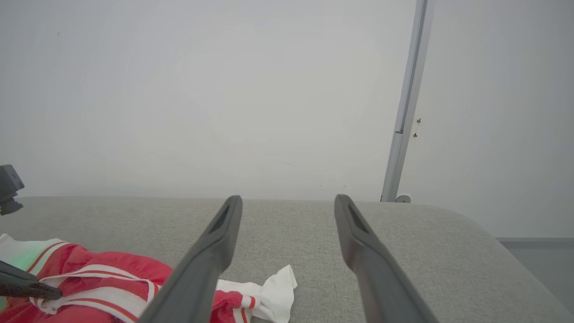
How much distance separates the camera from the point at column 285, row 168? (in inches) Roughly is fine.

roughly 24in

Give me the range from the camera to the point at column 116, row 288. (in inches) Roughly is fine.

roughly 9in

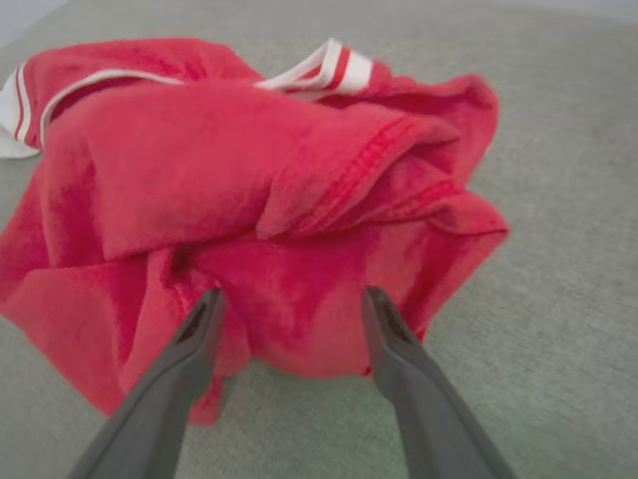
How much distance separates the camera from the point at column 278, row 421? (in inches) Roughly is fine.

roughly 5in

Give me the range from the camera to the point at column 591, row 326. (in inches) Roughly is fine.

roughly 6in

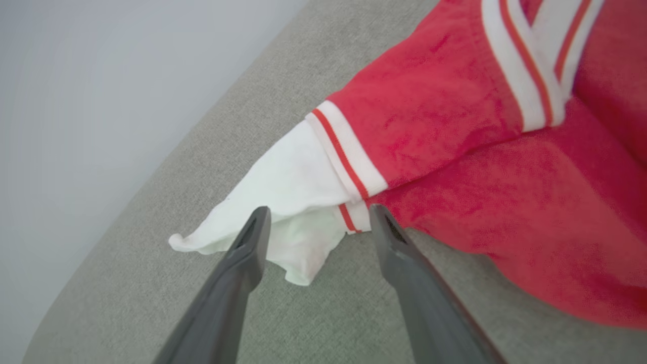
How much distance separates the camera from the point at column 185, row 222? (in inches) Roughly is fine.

roughly 8in

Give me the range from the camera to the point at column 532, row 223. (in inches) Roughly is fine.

roughly 4in

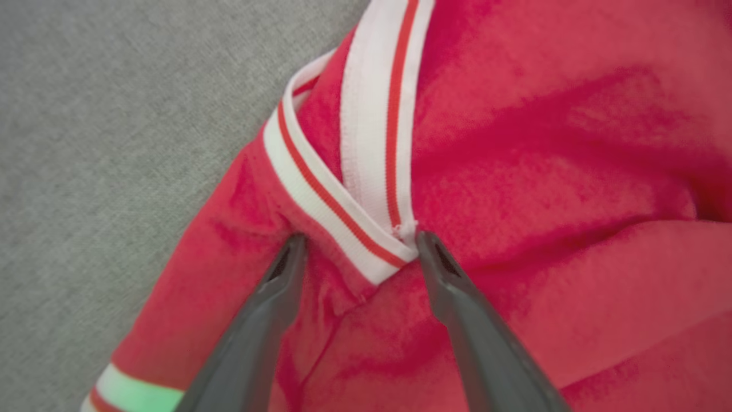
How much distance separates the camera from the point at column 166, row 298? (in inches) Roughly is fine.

roughly 3in

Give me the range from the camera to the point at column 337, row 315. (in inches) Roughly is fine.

roughly 4in

